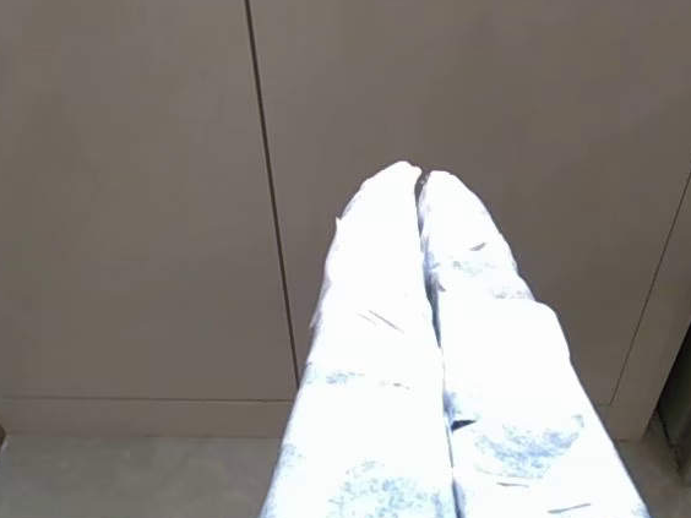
Work out whether the surface at column 114, row 36 or the surface at column 167, row 214 is the more distant one.
1. the surface at column 167, row 214
2. the surface at column 114, row 36
1

Work out whether the surface at column 281, row 153 or the surface at column 129, row 374 is the more distant one.
1. the surface at column 281, row 153
2. the surface at column 129, row 374
2

Work out whether the surface at column 580, row 327 or the surface at column 143, row 441 is the more distant one.
1. the surface at column 143, row 441
2. the surface at column 580, row 327
1

I want to know how far the surface at column 435, row 15 is from the camera.
1. 734 mm
2. 1398 mm
1

